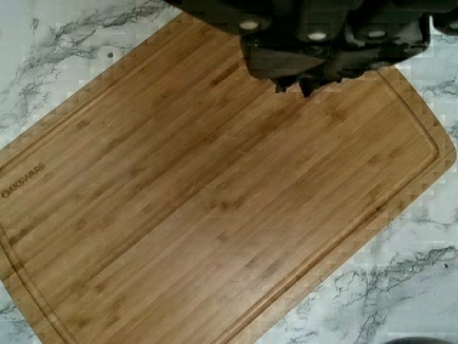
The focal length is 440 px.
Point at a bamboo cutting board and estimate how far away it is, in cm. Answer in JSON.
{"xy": [208, 199], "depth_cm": 41.9}
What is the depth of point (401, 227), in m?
0.421
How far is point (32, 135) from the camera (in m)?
0.446
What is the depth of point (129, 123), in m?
0.440
